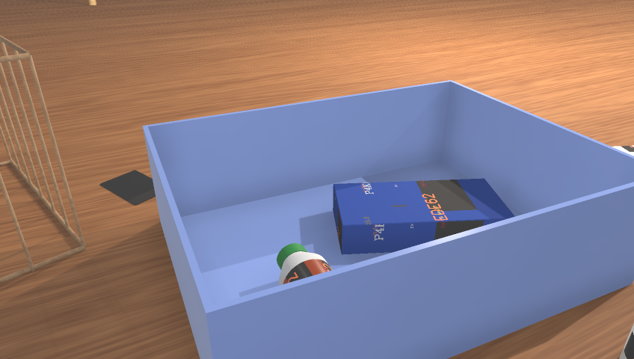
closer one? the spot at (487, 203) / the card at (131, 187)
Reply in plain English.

Of the two, the spot at (487, 203) and the card at (131, 187), the one nearest the camera is the spot at (487, 203).

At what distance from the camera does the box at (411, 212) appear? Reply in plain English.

From where the picture was taken, the box at (411, 212) is about 50.0cm away.

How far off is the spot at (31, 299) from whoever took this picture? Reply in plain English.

The spot at (31, 299) lies at roughly 44.3cm from the camera.

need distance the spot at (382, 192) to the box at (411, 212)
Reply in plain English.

Straight-line distance, the spot at (382, 192) to the box at (411, 212): 5.0cm.

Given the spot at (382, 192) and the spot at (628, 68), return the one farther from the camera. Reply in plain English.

Measured from the camera, the farther of the spot at (382, 192) and the spot at (628, 68) is the spot at (628, 68).

